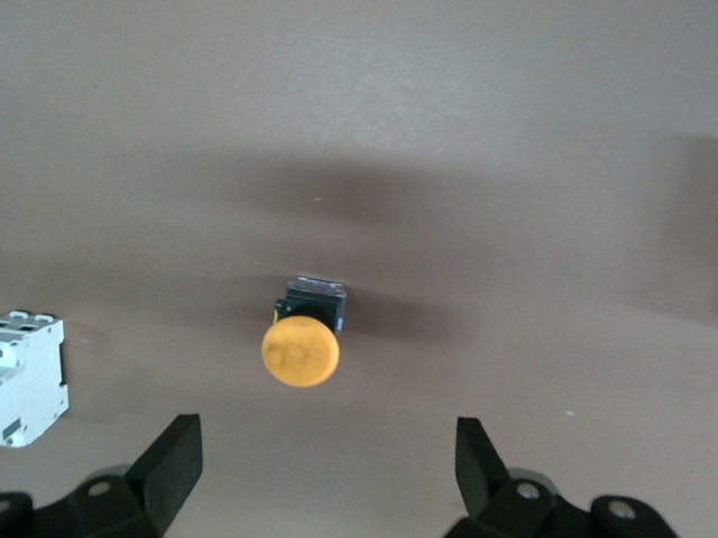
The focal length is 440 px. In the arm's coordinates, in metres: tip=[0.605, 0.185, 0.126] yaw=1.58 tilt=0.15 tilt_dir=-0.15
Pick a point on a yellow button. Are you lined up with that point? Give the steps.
Yellow button: pixel (300, 348)
Where the gripper would land: (341, 358)
Offset right in the picture ≈ -0.021 m
Offset up in the picture ≈ 0.006 m
Picture right, in the arm's axes = (cos(yaw), sin(yaw)) = (cos(1.58), sin(1.58)) = (-0.009, 1.000)
Picture up, in the arm's axes = (-sin(yaw), cos(yaw)) = (-1.000, -0.009)
Move = offset right × picture right + offset up × picture up = -0.021 × (-0.009, 1.000) + 0.006 × (-1.000, -0.009) = (-0.006, -0.021) m
Target = tip + move = (0.605, 0.185) + (-0.006, -0.021) = (0.599, 0.164) m
Length of the move = √((-0.006)² + (-0.021)²) = 0.022 m
Lined up (within 0.02 m)? 0.022 ≥ 0.02, so no
